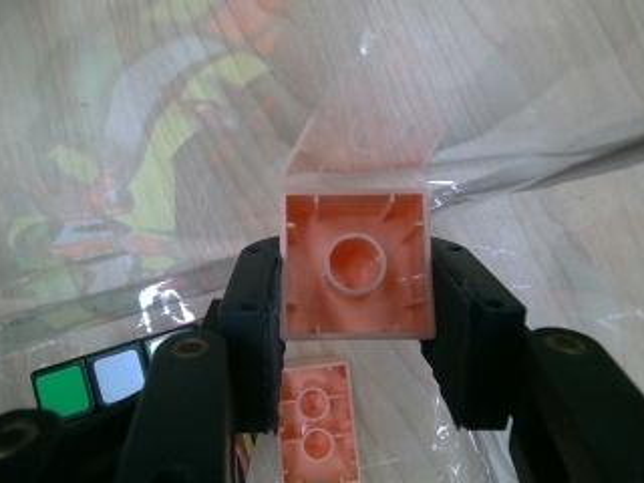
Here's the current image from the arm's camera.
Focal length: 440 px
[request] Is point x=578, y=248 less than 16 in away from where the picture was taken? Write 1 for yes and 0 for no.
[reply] 1
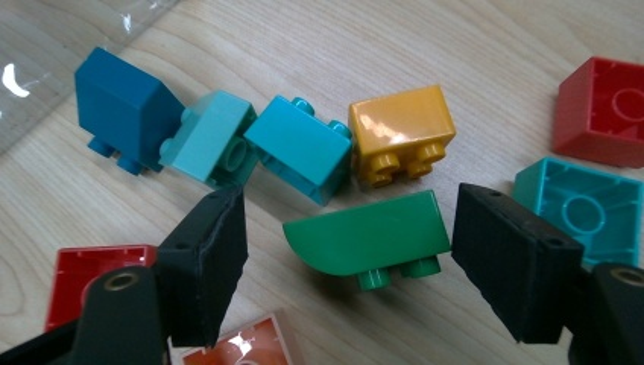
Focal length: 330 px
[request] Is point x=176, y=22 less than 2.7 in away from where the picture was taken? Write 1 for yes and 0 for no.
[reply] 0
